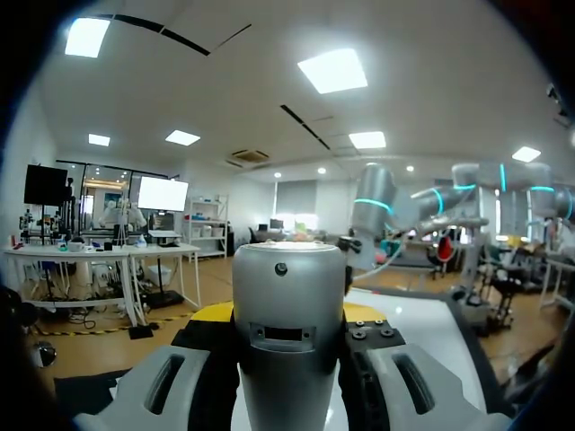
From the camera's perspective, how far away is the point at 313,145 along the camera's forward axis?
358.3 cm

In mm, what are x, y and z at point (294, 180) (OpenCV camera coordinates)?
(77, -1332, 6090)

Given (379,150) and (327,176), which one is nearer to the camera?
(379,150)

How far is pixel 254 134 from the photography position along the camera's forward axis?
3.179 m

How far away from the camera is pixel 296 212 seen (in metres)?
5.983

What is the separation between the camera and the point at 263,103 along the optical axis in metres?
2.234

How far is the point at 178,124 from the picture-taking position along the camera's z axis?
2.545m

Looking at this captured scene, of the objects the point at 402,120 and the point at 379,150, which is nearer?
the point at 402,120

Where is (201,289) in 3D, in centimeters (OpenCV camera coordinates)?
(-134.5, 101.0, 249.1)

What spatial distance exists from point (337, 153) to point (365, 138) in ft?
3.265

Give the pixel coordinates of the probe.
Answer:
(290,305)

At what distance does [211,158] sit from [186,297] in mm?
3609

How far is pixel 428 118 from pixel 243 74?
2583mm

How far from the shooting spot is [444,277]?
3203 mm

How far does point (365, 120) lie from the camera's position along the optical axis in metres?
2.470

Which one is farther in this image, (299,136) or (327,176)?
(327,176)

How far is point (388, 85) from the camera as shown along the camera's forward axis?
1.572 m

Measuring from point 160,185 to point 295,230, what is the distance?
71.62 inches
